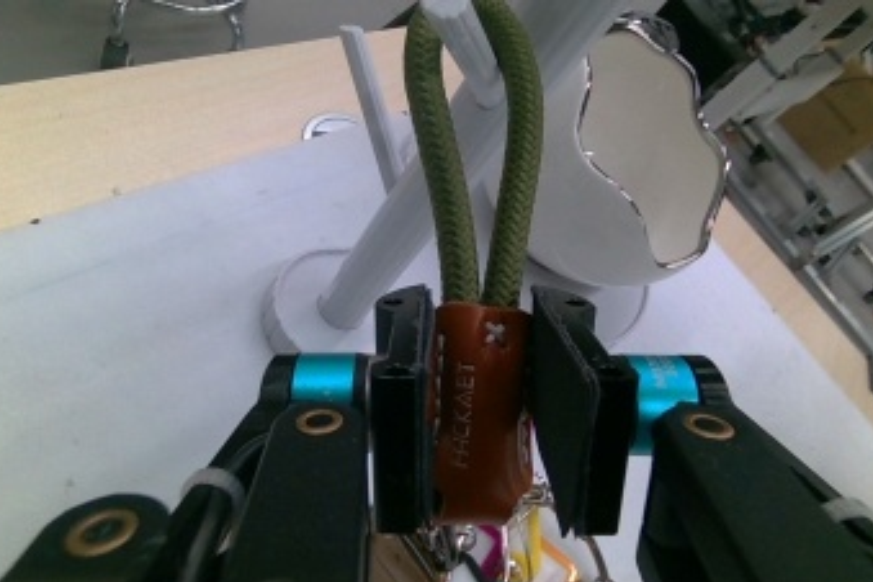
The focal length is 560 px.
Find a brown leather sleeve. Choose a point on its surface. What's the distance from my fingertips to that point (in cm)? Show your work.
Where the fingertips would meet: pixel (472, 346), depth ≈ 11.4 cm
Brown leather sleeve: pixel (482, 428), depth ≈ 9.2 cm
Ahead = object depth - fingertip depth = 9.2 - 11.4 = -2.2 cm
Right of the fingertips ≈ 0.0 cm
Down from the fingertips ≈ 1.2 cm
Straight-line distance = √(ahead² + right² + down²) = √((-2.2)² + 0.0² + 1.2²) = 2.5 cm
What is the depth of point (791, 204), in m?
2.099
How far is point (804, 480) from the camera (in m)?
0.065
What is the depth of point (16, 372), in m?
0.178
